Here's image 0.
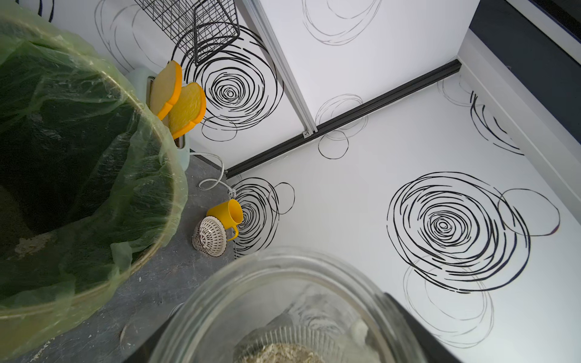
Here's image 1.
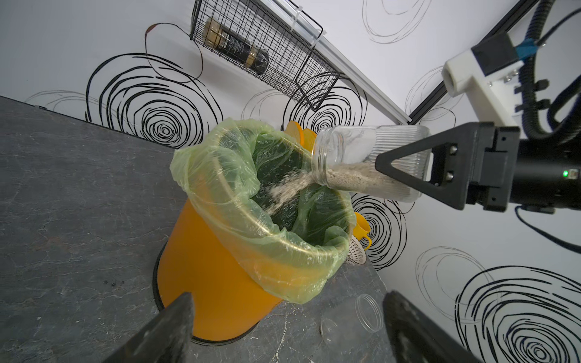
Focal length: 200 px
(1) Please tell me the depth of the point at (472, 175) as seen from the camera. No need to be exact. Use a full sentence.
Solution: Along the camera's viewing axis, the point at (472, 175) is 0.16m out.
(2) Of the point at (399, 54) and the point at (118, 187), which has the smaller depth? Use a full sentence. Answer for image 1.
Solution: Of the point at (399, 54) and the point at (118, 187), the lower depth value goes to the point at (118, 187).
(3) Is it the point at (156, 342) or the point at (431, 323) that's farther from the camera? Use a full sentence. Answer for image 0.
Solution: Ranking the point at (156, 342) and the point at (431, 323) by depth, the farther comes out as the point at (431, 323).
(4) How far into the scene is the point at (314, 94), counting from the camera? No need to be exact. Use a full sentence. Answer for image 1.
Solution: The photo places the point at (314, 94) at a depth of 0.64m.
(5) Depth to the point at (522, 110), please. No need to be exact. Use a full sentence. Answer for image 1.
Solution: The point at (522, 110) sits 0.18m from the camera.
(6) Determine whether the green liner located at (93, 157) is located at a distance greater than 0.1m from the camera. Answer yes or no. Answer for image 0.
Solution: Yes.
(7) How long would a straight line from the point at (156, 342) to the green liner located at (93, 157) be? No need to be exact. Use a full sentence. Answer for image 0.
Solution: The segment joining the point at (156, 342) and the green liner located at (93, 157) has a length of 0.30m.
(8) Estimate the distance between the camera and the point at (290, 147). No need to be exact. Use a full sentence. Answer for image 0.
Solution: Relative to the camera, the point at (290, 147) sits at a depth of 0.84m.
